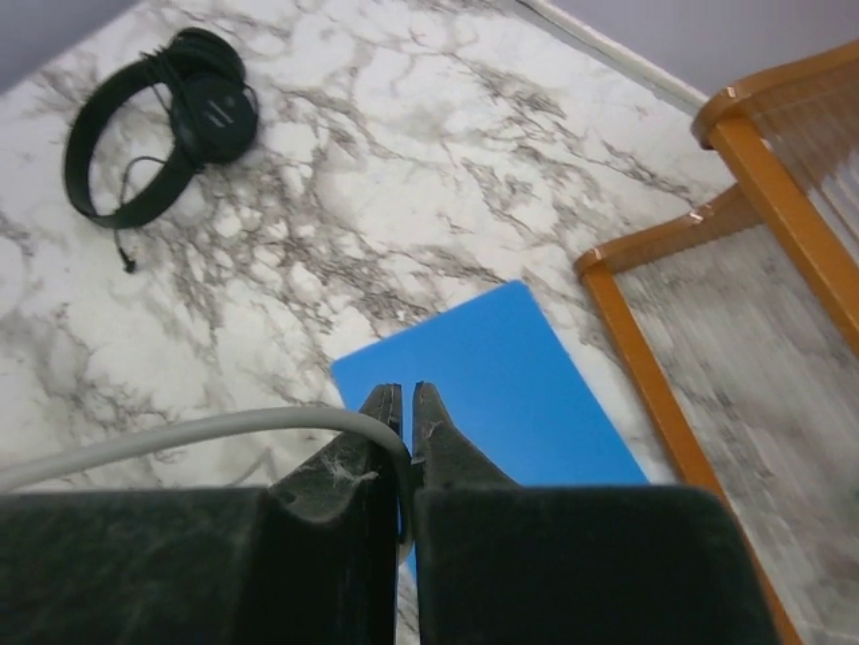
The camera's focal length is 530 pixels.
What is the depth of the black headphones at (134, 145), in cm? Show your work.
Actual size: about 18.7 cm
Edge pixels: (67, 195), (244, 66)
Size in the image = sqrt((244 - 67)^2 + (195 - 66)^2) = 219 px
Depth = focal length * actual size / size in the image = 530 * 18.7 / 219 = 45.3 cm
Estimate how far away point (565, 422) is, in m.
0.357
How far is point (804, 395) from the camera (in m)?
0.365
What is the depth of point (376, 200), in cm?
44.6
